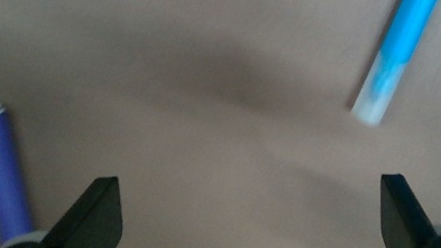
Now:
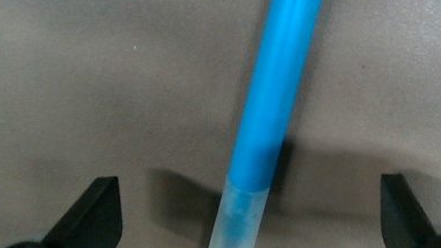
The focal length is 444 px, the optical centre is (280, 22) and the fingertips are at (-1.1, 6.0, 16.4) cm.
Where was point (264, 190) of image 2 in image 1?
[404, 64]
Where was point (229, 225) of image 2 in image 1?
[378, 84]
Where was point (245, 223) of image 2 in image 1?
[386, 85]
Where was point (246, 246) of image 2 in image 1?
[384, 100]
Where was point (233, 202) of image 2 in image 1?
[384, 68]
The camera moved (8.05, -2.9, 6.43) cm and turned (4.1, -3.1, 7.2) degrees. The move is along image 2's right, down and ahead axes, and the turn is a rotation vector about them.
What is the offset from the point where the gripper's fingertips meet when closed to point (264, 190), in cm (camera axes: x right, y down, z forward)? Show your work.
Match in image 1: (404, 64)
Lens distortion: small
Corrected for the turn = (404, 64) rotated by (-4.1, 3.1, -7.2) degrees = (438, 79)
Shift in x = 438 - 264 = 174 px
Pixels from centre = 438 - 280 = 158 px
Depth = (focal length * move right - pixels from centre * move ahead) / shift = (444 * 8.05 - 158 * 6.43) / 174 = (3574.2 - 1015.94) / 174 = 2558.26 / 174 = 14.7 cm
Right of the camera = (x - centre x) * depth / focal length = (264 - 280) * 14.7 / 444 = -0.5 cm
Down from the camera = (y - centre y) * depth / focal length = (190 - 22) * 14.7 / 444 = 5.6 cm
Offset = (right, down, depth) - fingertips = (-0.5, 5.6, 14.7) - (-1.1, 6.0, 16.4) = (0.6, -0.4, -1.7) cm
Is that point where the fingertips would close? yes
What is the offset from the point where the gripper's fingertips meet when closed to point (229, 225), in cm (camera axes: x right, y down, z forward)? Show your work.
Match in image 1: (378, 84)
Lens distortion: small
Corrected for the turn = (378, 84) rotated by (-4.1, 3.1, -7.2) degrees = (414, 103)
Shift in x = 414 - 229 = 185 px
Pixels from centre = 414 - 280 = 134 px
Depth = (focal length * move right - pixels from centre * move ahead) / shift = (444 * 8.05 - 134 * 6.43) / 185 = (3574.2 - 861.62) / 185 = 2712.58 / 185 = 14.7 cm
Right of the camera = (x - centre x) * depth / focal length = (229 - 280) * 14.7 / 444 = -1.7 cm
Down from the camera = (y - centre y) * depth / focal length = (225 - 22) * 14.7 / 444 = 6.7 cm
Offset = (right, down, depth) - fingertips = (-1.7, 6.7, 14.7) - (-1.1, 6.0, 16.4) = (-0.6, 0.7, -1.7) cm
Is that point where the fingertips would close? yes
